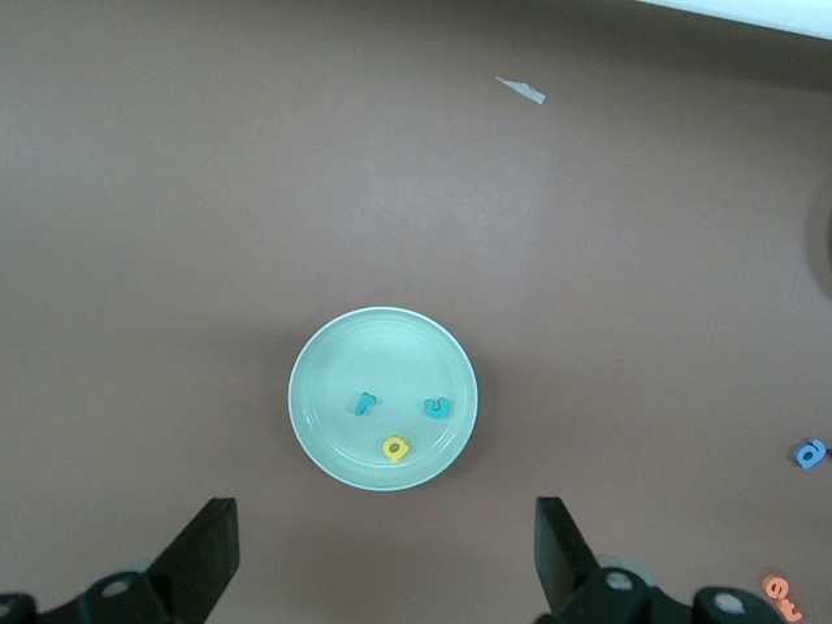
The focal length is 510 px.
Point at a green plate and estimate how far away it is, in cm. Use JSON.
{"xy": [391, 354], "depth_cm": 54.1}
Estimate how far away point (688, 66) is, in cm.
52.0
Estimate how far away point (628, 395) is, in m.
0.56
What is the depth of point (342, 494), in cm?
56.2
